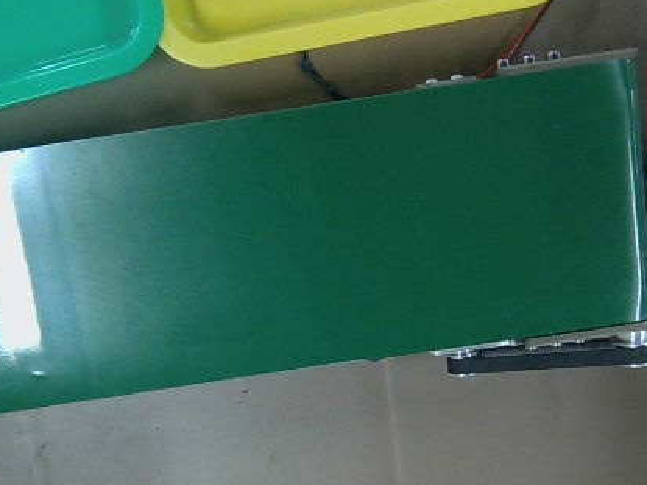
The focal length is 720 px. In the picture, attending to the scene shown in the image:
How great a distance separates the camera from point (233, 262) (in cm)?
41.0

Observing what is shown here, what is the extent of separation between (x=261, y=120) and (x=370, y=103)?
6.1 centimetres

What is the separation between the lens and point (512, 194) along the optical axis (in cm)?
40.6

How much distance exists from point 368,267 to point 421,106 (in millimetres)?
94

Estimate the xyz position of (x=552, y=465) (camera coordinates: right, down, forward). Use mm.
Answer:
(163, 158, 500)

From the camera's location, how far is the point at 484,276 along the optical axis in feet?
1.35

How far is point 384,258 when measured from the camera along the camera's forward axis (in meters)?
0.41

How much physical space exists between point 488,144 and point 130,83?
0.756 ft

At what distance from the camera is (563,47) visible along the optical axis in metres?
0.47

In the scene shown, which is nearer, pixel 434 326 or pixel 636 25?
pixel 434 326

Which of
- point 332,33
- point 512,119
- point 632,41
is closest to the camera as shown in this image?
point 512,119

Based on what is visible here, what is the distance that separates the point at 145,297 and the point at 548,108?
24.9 centimetres

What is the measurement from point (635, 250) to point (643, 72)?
134mm

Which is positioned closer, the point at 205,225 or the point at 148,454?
the point at 205,225

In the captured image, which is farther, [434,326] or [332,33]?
[332,33]

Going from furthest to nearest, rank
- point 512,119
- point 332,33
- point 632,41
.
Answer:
1. point 632,41
2. point 332,33
3. point 512,119

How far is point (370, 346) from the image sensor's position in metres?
0.42

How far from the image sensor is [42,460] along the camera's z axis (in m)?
0.50

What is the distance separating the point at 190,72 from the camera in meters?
0.47

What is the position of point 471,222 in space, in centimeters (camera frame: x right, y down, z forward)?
(8.4, -1.1, 40.8)

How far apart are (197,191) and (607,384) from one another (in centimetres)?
31.0

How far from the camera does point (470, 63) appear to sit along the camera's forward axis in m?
0.47

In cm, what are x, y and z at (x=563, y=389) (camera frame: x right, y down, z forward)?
(16.7, 10.2, 49.4)
